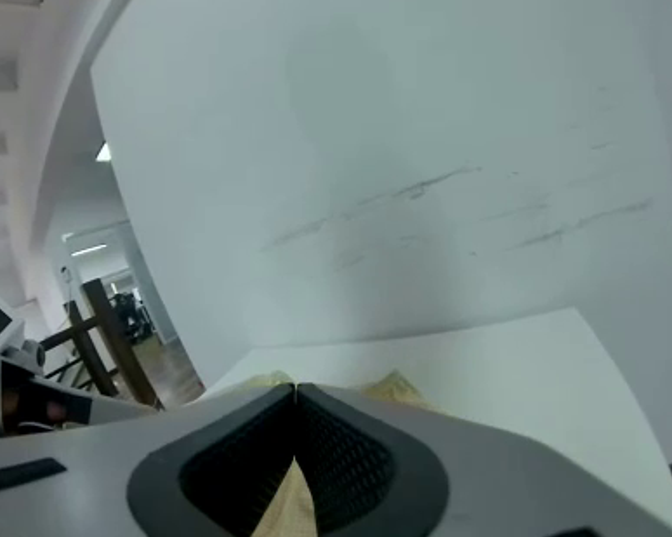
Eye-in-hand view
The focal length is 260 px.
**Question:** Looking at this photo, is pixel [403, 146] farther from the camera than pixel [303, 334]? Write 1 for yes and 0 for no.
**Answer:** 0

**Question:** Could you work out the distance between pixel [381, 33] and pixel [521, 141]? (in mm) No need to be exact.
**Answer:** 315 mm

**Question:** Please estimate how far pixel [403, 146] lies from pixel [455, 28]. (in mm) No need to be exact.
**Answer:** 236 mm

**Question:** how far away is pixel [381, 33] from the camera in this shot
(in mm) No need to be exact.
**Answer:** 382 mm

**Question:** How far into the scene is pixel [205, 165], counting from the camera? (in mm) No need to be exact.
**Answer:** 622 mm

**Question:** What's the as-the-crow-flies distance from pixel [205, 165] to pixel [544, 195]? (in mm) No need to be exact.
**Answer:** 762 mm

